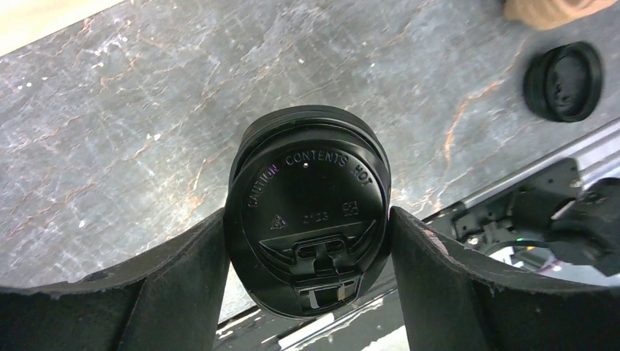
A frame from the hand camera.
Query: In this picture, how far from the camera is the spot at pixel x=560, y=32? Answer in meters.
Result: 0.397
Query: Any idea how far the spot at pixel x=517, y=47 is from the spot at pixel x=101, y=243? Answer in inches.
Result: 20.4
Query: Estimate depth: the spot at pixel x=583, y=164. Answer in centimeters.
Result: 43.9
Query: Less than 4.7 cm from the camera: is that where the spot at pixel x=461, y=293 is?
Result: No
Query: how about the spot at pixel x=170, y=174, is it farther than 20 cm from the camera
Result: Yes
